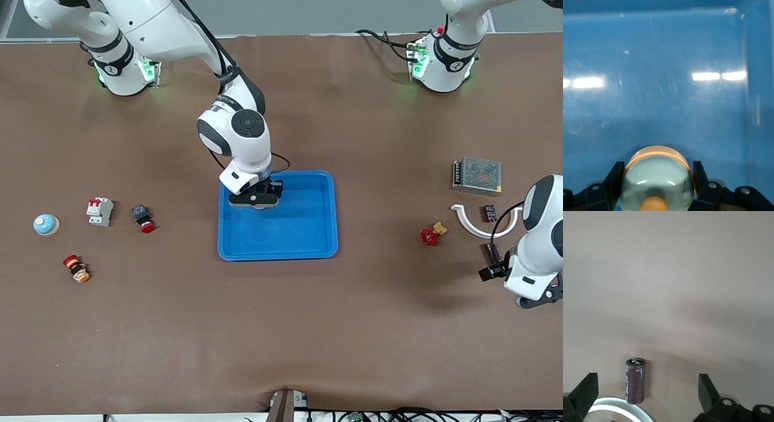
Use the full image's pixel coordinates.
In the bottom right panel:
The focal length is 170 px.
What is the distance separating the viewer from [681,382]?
10.17 inches

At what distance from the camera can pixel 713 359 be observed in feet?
0.807

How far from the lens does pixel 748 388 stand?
24.2 centimetres

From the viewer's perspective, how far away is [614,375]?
0.277 metres

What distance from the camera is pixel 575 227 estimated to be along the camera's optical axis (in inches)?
10.19

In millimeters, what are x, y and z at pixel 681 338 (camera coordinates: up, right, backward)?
(-32, 19, -250)

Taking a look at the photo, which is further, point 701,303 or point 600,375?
point 600,375

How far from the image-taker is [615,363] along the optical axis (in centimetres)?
27.4

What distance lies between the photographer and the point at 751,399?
24.3cm

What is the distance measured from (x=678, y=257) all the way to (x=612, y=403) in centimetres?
24.8

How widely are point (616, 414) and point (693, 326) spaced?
0.204 m

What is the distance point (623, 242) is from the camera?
0.816 ft

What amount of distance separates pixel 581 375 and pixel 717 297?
260 millimetres

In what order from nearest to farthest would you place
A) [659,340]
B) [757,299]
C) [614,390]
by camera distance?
[757,299], [659,340], [614,390]

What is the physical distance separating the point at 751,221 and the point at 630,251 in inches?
6.46

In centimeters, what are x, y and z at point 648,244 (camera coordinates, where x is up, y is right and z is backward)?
(10.3, -2.8, -24.3)

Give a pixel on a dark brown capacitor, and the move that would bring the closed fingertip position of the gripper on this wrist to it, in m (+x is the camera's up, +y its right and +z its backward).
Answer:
[635,379], offset (-0.027, -0.028, -0.077)

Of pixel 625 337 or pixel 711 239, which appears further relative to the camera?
pixel 625 337
